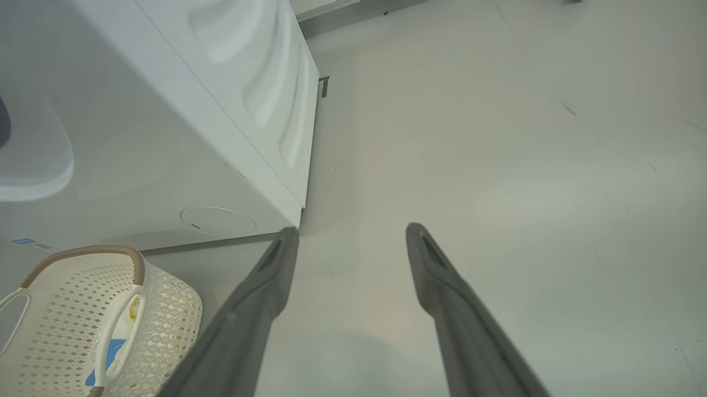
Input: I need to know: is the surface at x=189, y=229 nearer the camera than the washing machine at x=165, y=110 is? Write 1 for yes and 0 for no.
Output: 0
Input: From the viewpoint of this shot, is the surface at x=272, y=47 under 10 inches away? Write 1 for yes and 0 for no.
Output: 0
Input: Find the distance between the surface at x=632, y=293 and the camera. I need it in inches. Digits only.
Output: 12.8
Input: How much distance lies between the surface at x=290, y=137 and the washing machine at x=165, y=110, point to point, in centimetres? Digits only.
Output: 25.2
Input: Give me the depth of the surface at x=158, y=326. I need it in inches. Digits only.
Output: 14.8
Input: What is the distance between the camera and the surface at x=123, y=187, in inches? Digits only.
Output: 14.0
